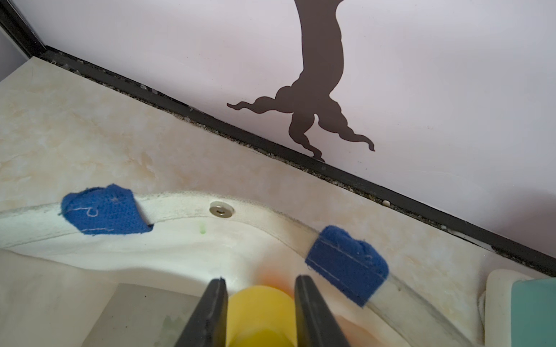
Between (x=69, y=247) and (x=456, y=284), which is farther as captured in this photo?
(x=456, y=284)

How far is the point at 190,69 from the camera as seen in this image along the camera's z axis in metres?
0.396

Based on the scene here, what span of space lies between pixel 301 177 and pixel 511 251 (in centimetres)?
34.5

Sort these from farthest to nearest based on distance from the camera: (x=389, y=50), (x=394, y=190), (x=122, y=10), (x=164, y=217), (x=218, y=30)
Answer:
(x=394, y=190), (x=122, y=10), (x=218, y=30), (x=389, y=50), (x=164, y=217)

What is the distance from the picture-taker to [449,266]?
1.230ft

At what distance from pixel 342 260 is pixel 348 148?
0.303 m

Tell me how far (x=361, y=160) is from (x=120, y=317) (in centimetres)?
40.8

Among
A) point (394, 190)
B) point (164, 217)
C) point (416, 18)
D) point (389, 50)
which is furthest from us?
point (394, 190)

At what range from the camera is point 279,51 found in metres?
0.317

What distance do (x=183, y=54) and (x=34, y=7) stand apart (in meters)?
0.315

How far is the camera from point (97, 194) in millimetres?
125

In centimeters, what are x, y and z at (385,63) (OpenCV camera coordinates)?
(12.6, -12.2, 28.7)

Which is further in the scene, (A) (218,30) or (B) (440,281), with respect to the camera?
(B) (440,281)

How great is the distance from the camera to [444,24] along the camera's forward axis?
235mm

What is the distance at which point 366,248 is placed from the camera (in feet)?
0.444

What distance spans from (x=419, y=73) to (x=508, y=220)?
0.998 feet

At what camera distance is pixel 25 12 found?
0.412 m

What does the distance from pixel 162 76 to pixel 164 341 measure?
39.2 cm

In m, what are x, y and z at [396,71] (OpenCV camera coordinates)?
(0.140, -0.115, 0.290)

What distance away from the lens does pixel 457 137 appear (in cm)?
34.0

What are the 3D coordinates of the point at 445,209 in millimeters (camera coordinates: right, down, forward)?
(288, 56, 445)

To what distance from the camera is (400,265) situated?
0.366 meters

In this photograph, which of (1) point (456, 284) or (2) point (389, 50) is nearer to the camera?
(2) point (389, 50)
